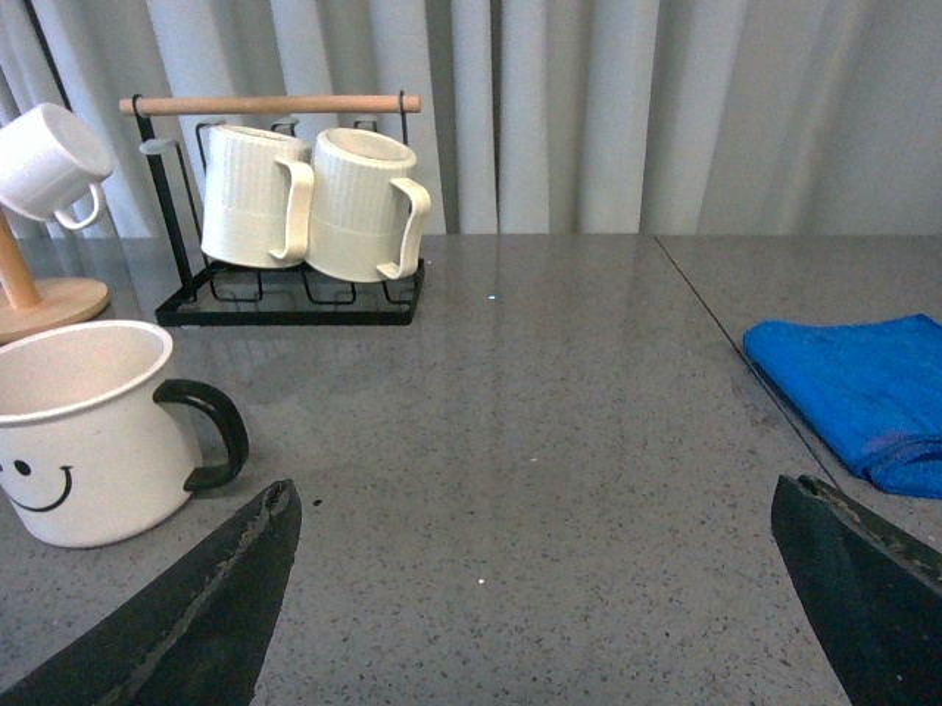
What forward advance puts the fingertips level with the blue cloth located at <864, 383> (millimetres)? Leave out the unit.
248
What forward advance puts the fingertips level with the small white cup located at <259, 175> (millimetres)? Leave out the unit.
369
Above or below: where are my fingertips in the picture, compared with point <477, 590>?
above
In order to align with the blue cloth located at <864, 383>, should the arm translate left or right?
right
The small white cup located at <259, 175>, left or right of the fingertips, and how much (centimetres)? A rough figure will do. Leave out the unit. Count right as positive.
-17
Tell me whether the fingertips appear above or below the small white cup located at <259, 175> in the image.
below
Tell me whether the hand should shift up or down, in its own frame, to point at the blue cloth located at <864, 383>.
down
